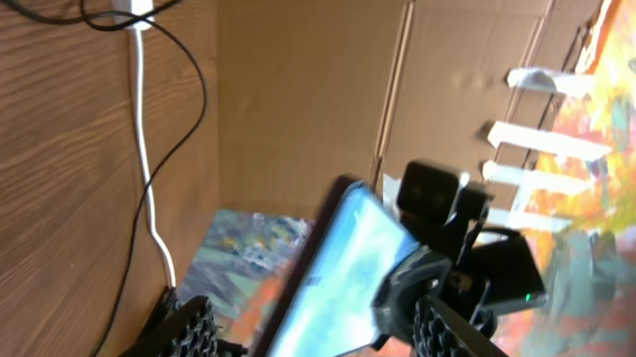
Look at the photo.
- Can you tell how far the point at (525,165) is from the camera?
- 1011 millimetres.
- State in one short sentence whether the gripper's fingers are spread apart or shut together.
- The gripper's fingers are spread apart.
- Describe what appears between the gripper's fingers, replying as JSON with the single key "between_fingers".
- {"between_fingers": "blurry flat object with a pale blue face and a dark edge"}
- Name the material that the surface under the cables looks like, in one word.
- Wood
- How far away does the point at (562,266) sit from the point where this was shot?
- 1171 millimetres.
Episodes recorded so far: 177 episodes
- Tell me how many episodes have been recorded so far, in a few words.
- 177 episodes
